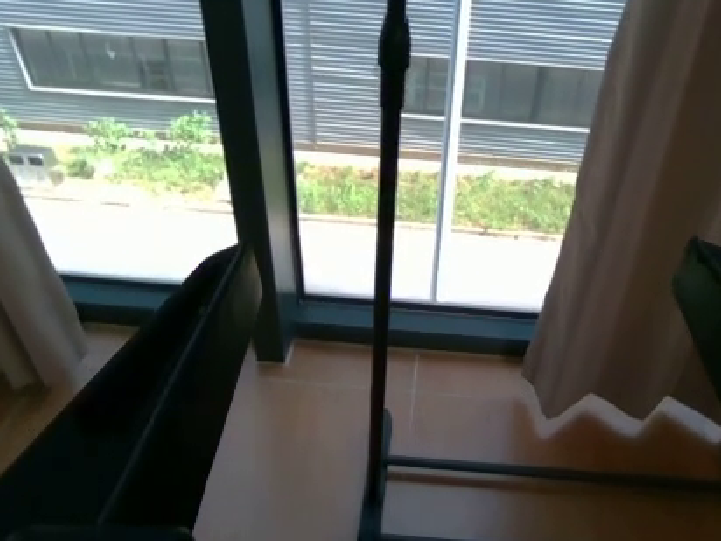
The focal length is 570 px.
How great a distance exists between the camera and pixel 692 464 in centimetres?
110.4

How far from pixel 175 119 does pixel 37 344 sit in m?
0.512

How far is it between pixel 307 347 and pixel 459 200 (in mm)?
528

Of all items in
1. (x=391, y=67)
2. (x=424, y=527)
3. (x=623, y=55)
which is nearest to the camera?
(x=391, y=67)

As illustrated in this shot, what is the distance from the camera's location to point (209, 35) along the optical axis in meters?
0.951

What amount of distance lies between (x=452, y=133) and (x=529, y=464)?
0.682 meters

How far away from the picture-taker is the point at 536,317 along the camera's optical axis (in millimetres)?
1333

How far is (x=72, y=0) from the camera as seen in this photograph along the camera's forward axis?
1.125 metres

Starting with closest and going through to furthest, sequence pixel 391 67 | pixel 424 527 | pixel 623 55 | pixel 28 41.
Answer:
pixel 391 67
pixel 623 55
pixel 424 527
pixel 28 41

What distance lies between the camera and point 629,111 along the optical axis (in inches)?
32.17

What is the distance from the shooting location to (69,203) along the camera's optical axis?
4.425 feet

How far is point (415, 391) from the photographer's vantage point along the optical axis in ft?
4.253

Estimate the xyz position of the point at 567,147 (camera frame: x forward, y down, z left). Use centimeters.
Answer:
(111.6, -24.6, -41.6)

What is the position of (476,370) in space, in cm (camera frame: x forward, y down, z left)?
(134.2, 23.7, -27.9)

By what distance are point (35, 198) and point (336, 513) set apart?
94.7 cm

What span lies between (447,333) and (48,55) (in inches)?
38.82

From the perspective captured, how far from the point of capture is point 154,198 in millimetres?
1307

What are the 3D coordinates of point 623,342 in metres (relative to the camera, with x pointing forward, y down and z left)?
(1.061, 0.139, -0.511)

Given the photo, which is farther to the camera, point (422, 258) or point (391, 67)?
point (422, 258)

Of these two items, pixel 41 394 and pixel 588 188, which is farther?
pixel 41 394

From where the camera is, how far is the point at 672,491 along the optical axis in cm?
106.4

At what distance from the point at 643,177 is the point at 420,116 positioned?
1.469 feet

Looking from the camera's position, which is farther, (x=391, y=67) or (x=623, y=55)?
(x=623, y=55)
